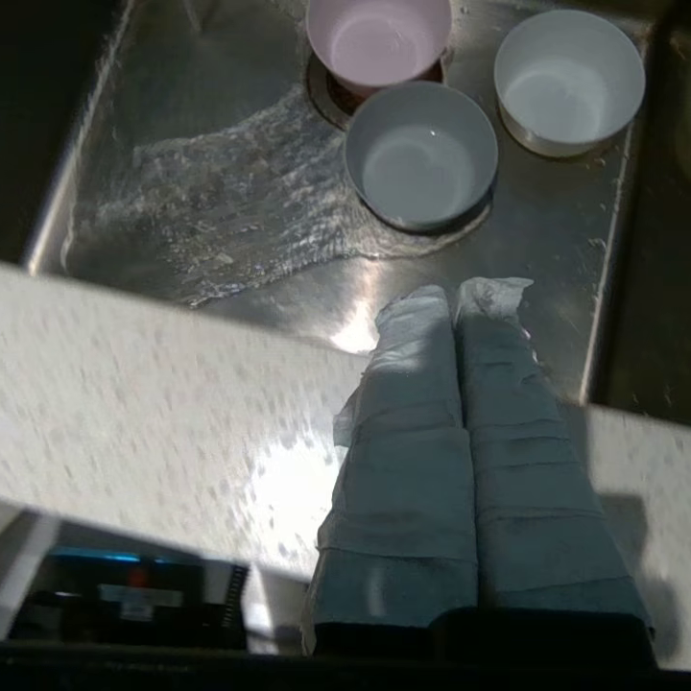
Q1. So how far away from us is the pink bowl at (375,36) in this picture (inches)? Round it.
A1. 21 in

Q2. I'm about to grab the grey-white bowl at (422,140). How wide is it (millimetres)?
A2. 119 mm

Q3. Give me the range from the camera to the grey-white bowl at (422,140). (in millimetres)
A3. 521 mm

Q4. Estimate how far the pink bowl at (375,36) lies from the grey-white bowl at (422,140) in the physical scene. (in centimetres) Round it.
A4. 11 cm

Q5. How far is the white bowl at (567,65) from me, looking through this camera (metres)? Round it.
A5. 0.53 m

